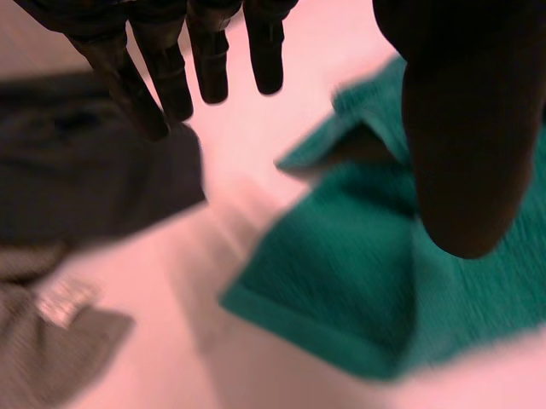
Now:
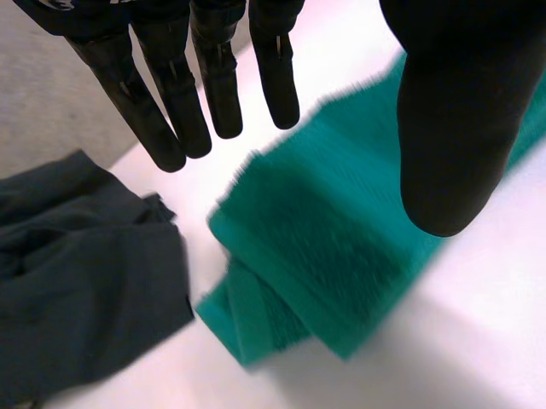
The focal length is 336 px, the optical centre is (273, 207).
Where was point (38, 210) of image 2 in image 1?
[71, 103]
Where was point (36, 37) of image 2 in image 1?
out of view
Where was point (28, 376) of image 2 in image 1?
[66, 221]
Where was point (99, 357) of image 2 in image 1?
[123, 218]
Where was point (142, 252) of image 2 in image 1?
[166, 147]
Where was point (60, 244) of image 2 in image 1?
[100, 126]
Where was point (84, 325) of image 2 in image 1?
[115, 191]
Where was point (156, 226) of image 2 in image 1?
[179, 129]
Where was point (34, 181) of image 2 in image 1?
[69, 77]
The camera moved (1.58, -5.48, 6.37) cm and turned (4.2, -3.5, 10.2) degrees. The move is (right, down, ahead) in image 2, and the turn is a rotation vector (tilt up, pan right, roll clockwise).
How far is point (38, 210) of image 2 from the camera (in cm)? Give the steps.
In image 1: (71, 103)
Lens distortion: small
With the camera's turn undone = (71, 103) rotated by (-4.2, 3.5, -10.2) degrees = (89, 166)
Disparity in x = 89 − 38 = 51 px
Pixels from centre = 89 − 273 = -184 px
Depth = (focal length × move right − pixels from centre × move ahead) ÷ disparity = (336 × 1.58 − (-184) × 6.37) ÷ 51 = (530.88 − (-1172.08)) ÷ 51 = 1702.96 ÷ 51 = 33.4 cm
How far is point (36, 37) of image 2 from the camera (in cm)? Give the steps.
In image 1: out of view, so can't triangulate
Depth ≈ 48.4 cm
